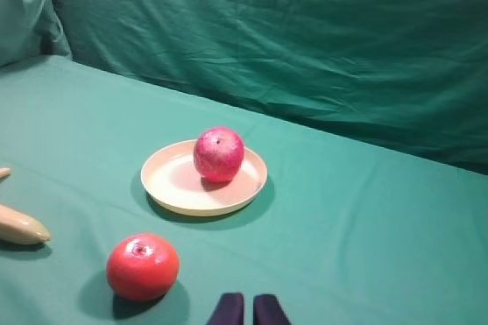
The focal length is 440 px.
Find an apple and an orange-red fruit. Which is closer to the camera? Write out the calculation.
Apple: at (218, 155), depth: about 61.4 cm
Orange-red fruit: at (142, 267), depth: about 45.1 cm
Comparison: 45.1 < 61.4
Answer: orange-red fruit
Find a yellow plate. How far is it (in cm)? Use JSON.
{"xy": [166, 178], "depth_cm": 66.3}
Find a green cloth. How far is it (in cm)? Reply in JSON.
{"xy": [386, 246], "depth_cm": 57.7}
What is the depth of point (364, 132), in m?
0.809
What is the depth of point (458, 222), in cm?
62.5
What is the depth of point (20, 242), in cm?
53.7
